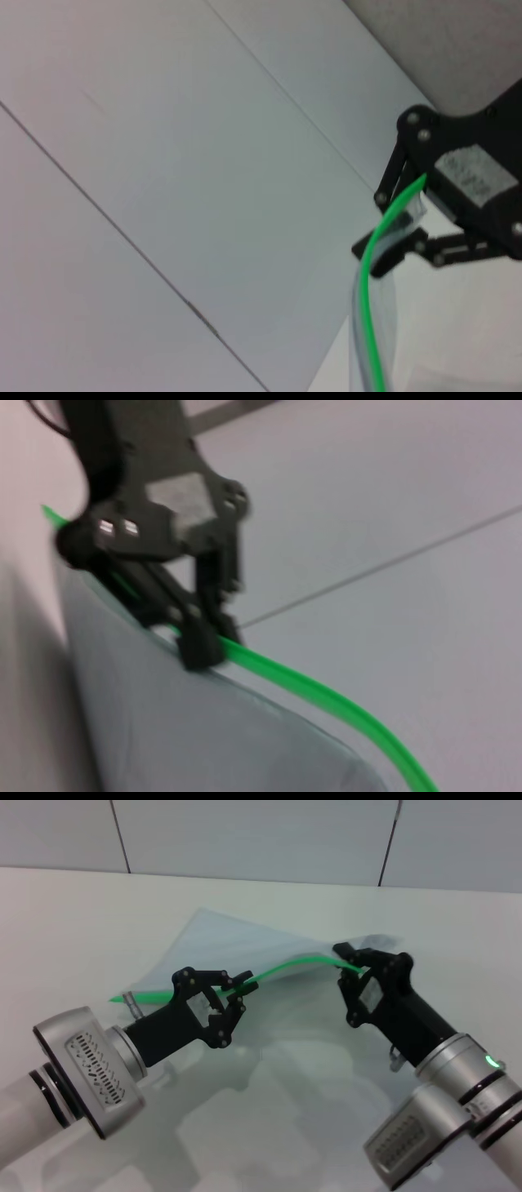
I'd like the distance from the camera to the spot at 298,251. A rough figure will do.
About 583 mm from the camera.
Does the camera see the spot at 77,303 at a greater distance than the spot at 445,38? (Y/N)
N.
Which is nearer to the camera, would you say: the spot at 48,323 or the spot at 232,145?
I'd say the spot at 48,323.
